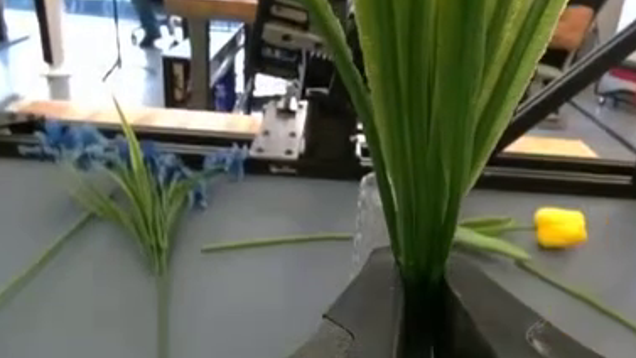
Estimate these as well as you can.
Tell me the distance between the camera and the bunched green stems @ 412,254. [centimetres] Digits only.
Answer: 9.5
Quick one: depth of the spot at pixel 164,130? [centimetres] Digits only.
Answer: 61.9
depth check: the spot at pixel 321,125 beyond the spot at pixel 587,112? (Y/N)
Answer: N
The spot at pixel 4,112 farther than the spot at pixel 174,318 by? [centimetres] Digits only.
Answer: 25.3
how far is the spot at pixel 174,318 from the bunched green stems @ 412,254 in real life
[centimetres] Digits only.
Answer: 30.5
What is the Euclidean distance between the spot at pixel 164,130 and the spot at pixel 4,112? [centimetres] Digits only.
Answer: 17.2
